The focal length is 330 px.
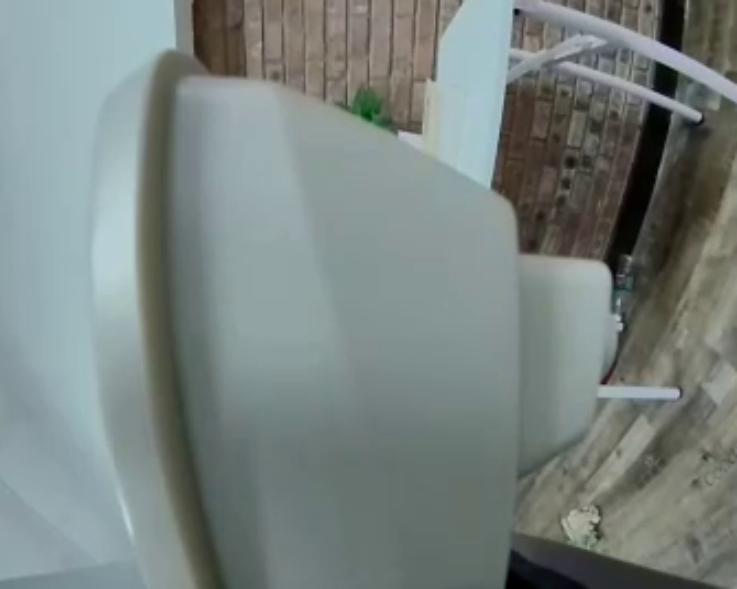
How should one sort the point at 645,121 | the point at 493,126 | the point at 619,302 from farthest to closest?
the point at 619,302 → the point at 645,121 → the point at 493,126

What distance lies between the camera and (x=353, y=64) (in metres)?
0.881

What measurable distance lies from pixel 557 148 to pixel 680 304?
0.581 m

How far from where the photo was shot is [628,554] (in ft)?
2.224

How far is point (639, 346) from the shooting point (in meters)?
0.905

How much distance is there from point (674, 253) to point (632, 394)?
18.01 inches

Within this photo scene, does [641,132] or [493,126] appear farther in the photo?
[641,132]

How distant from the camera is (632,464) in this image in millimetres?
805

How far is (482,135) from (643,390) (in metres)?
0.791

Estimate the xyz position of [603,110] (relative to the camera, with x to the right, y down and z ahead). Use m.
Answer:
(0.689, -0.582, 0.848)

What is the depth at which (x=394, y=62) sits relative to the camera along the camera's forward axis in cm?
86.9

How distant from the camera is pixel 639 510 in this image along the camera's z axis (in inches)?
27.97

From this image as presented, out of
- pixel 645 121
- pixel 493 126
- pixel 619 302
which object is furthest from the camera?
pixel 619 302

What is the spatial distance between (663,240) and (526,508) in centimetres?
142.5

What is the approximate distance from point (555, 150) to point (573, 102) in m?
0.154

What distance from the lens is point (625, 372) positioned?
37.27 inches

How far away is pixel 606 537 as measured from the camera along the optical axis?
0.805 m

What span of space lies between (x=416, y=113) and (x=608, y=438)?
1.247 metres

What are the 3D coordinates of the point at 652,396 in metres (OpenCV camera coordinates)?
(0.772, 0.242, 0.703)

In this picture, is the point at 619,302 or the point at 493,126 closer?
the point at 493,126

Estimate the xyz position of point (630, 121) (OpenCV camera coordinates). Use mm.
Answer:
(788, -570, 846)

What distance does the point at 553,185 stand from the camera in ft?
3.161
